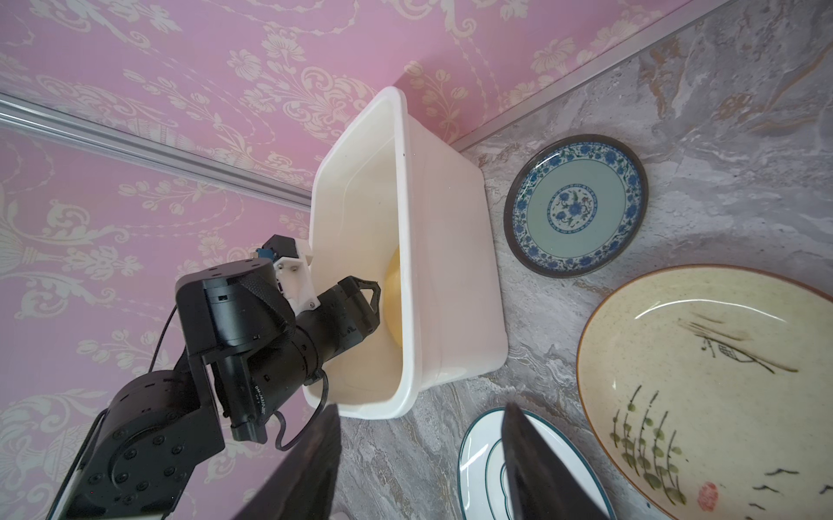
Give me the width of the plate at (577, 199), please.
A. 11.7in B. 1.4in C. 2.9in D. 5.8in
D.
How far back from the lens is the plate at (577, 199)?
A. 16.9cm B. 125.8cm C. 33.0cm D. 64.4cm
C.
